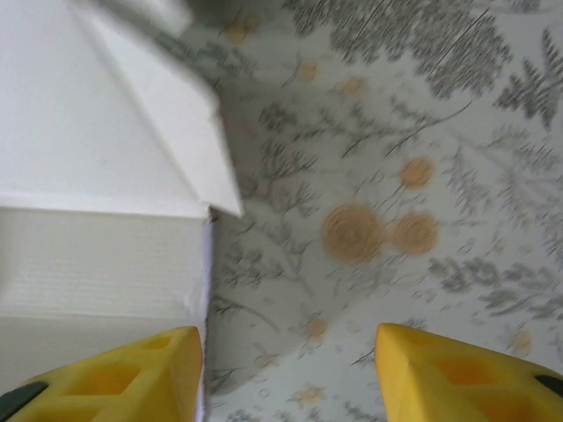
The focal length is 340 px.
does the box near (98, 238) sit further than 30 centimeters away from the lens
no
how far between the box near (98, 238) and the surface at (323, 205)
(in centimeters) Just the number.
14.4
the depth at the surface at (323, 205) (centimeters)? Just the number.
21.7
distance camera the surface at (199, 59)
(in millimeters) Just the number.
207
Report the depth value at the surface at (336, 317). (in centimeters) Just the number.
22.5
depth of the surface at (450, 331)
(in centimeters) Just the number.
22.7
